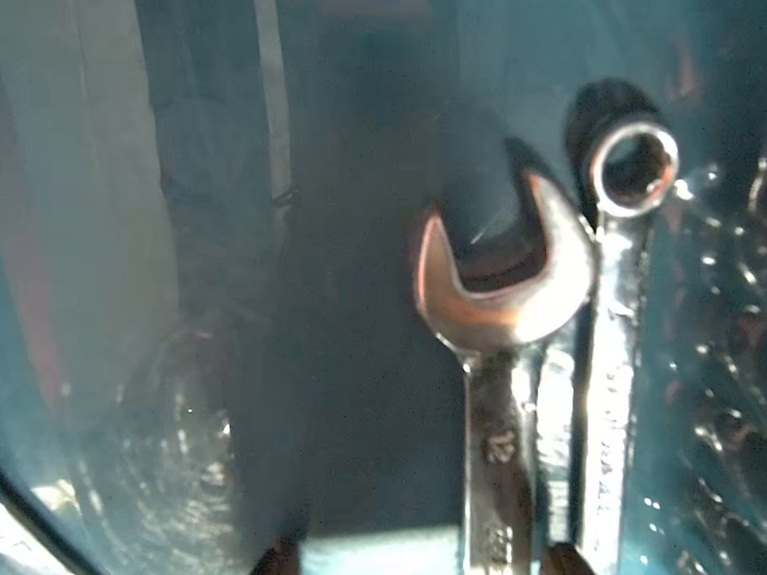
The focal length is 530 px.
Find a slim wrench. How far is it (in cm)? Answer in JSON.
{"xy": [631, 184], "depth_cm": 7.6}
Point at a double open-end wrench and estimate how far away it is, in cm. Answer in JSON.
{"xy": [496, 326], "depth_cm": 8.1}
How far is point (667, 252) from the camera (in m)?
0.08
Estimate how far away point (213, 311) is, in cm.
8.0
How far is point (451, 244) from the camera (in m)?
0.08
